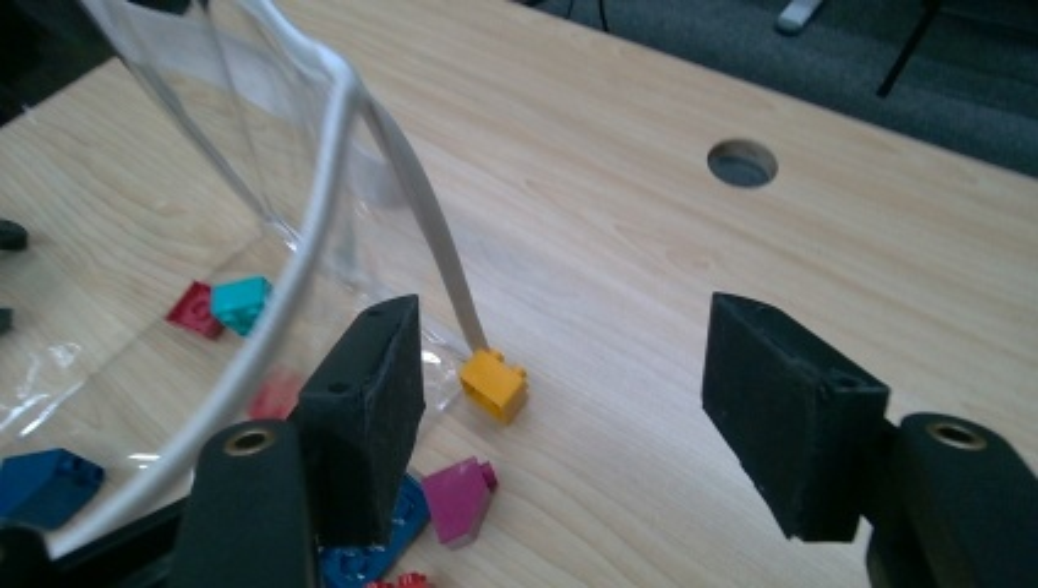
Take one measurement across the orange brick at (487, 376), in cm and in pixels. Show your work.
Physical span ≈ 3.8 cm
Edges: (466, 360), (522, 403)
Span in the image = sqrt((522 - 466)^2 + (403 - 360)^2) = 71 px
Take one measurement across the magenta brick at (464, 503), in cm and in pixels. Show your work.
Physical span ≈ 3.7 cm
Edges: (452, 465), (476, 537)
Span in the image = sqrt((476 - 452)^2 + (537 - 465)^2) = 76 px
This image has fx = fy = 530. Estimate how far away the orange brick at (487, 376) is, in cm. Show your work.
Distance = focal length * physical span / span in the image = 530 * 3.8 / 71 = 28.4 cm
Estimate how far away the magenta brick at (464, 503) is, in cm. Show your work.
Distance = focal length * physical span / span in the image = 530 * 3.7 / 76 = 25.8 cm
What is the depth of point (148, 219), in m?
0.395
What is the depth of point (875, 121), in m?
1.288
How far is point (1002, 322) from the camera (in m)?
0.310
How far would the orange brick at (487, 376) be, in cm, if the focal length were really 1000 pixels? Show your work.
Distance = focal length * physical span / span in the image = 1000 * 3.8 / 71 = 53.5 cm
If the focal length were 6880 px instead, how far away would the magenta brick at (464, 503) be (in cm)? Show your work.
Distance = focal length * physical span / span in the image = 6880 * 3.7 / 76 = 334.9 cm
